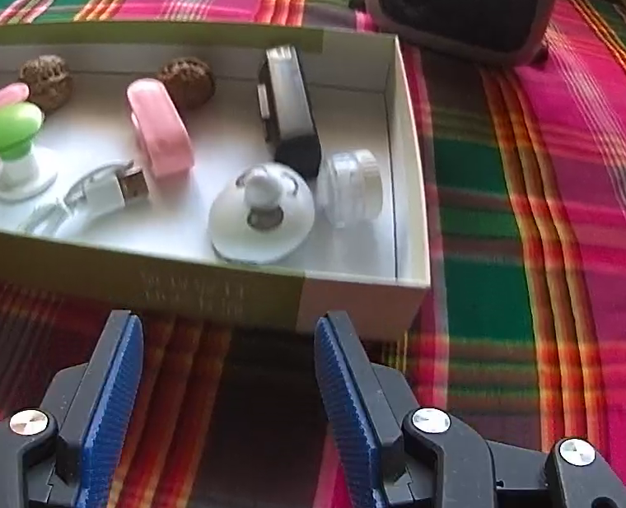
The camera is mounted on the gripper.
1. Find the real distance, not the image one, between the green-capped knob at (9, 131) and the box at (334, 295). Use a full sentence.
The distance separating the green-capped knob at (9, 131) and the box at (334, 295) is roughly 0.145 m.
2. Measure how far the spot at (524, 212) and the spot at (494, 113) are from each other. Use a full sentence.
A straight line from the spot at (524, 212) to the spot at (494, 113) would be 0.072 m long.
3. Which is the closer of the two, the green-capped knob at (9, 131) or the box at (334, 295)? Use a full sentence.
Of the green-capped knob at (9, 131) and the box at (334, 295), the camera is closer to the box.
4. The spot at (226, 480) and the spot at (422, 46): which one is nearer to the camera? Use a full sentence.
Between the spot at (226, 480) and the spot at (422, 46), the one closer to the camera is the spot at (226, 480).
